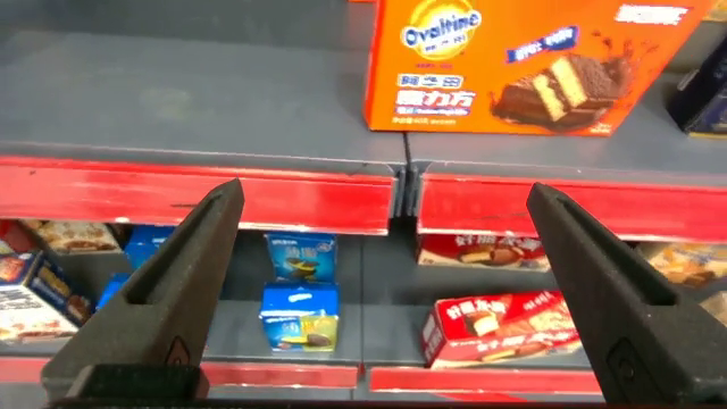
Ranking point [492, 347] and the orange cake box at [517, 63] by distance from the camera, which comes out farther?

Point [492, 347] is further.

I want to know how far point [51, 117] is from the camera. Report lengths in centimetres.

24.2 cm or so.

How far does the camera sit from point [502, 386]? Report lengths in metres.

The camera is 0.559 m from point [502, 386].

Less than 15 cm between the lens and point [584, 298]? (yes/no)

yes

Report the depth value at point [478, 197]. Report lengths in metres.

Approximately 0.239 m.

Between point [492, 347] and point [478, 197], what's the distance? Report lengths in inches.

roughly 13.3 in

